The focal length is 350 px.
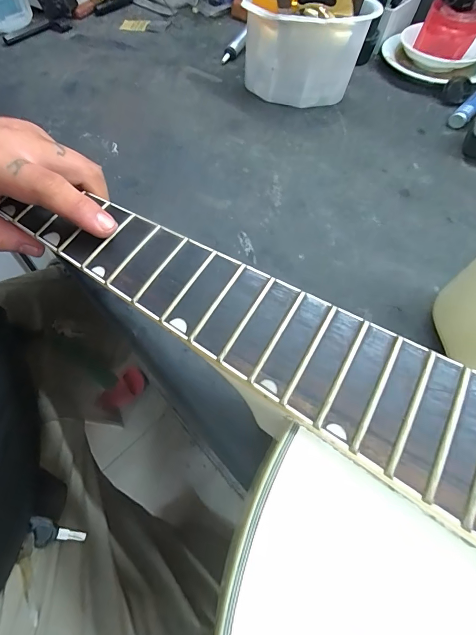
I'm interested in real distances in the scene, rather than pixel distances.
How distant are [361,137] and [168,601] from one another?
0.49 m

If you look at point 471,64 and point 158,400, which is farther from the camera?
point 158,400

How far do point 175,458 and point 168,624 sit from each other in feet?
1.99

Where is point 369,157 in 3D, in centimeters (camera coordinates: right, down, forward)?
(13.8, -17.9, 36.8)

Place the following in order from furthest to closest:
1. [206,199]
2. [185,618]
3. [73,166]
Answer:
1. [185,618]
2. [206,199]
3. [73,166]

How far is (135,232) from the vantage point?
20.4 centimetres

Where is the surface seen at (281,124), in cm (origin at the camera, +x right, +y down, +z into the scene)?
(5.1, -23.5, 38.4)

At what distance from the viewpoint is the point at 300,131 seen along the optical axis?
0.38m

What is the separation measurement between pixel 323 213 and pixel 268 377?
0.23m

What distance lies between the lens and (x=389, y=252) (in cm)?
31.7

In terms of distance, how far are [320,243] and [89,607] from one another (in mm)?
372

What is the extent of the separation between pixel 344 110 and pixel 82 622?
0.57 m

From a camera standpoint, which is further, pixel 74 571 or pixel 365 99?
pixel 365 99

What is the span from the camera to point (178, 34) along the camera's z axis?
474 millimetres

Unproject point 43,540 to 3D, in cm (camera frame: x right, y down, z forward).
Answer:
(-18.4, 19.6, 34.3)

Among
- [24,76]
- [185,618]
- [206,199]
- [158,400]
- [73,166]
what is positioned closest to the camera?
[73,166]

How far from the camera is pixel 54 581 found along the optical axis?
1.096ft

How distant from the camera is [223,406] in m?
0.26

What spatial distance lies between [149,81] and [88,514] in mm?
520

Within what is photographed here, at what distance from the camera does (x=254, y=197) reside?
0.33 metres

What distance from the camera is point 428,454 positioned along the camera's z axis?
151mm

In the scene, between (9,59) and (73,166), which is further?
(9,59)

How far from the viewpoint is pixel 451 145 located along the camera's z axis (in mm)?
386
